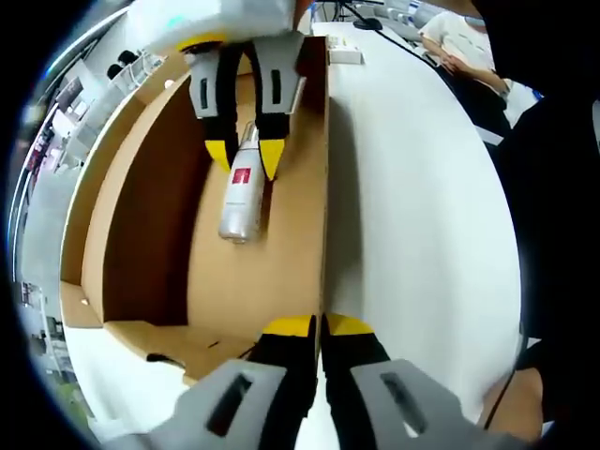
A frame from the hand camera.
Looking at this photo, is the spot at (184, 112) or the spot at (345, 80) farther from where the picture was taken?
It's the spot at (345, 80).
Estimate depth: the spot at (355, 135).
Somewhere near 19.9 cm.
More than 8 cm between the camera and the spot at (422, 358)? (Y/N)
Y
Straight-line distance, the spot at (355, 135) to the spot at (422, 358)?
They're about 23.5 cm apart.
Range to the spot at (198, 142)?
The depth is 18.9 cm.
